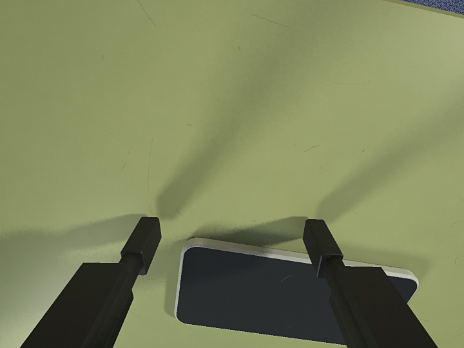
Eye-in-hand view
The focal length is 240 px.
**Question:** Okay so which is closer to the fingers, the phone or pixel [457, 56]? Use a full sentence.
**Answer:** Of the phone and pixel [457, 56], the one with less distance to the fingertips is the phone.

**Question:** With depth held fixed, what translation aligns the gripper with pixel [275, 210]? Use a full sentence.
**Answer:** Aiming the tool tip at pixel [275, 210] without moving forward requires 27 mm to the right and 10 mm up.

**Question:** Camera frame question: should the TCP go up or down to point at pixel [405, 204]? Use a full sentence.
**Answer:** To line up on pixel [405, 204], the camera view shows the gripper should go up.

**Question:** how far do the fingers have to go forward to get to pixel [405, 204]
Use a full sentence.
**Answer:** Measured along the approach axis, the fingertips are short of pixel [405, 204] by 5 mm.

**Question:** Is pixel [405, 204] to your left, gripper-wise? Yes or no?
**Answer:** no

